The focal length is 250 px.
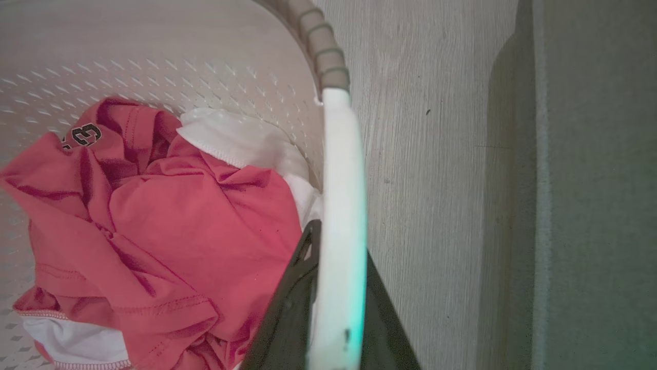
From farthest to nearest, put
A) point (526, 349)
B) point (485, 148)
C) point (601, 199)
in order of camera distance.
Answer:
point (485, 148)
point (526, 349)
point (601, 199)

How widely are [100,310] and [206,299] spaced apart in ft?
0.267

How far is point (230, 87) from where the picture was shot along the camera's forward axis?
163mm

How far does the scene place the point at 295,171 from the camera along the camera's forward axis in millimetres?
186

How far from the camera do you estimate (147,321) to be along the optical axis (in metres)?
0.152

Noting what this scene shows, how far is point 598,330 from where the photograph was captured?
4.38 inches

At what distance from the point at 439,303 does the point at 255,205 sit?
0.230 m

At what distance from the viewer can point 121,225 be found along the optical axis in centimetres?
17.2

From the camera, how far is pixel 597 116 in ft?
0.399

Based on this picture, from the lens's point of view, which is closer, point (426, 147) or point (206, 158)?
point (206, 158)

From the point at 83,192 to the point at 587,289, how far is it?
1.042ft

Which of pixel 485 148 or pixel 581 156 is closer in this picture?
pixel 581 156

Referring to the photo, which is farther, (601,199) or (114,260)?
(114,260)

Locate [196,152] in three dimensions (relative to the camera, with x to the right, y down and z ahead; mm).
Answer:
(-101, -23, 194)

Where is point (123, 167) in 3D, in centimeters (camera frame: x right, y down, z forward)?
(-15.8, -1.2, 19.2)

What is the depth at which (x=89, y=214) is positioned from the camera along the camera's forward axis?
0.573ft

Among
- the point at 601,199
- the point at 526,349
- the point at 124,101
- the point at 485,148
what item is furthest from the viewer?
the point at 485,148

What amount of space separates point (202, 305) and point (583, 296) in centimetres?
21.6

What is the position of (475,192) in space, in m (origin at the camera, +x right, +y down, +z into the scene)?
(0.170, 0.012, 0.289)

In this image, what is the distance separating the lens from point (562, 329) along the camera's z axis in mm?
130

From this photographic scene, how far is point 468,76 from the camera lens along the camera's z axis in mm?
311

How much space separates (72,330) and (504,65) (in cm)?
49.9

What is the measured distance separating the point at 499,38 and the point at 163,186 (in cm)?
40.7
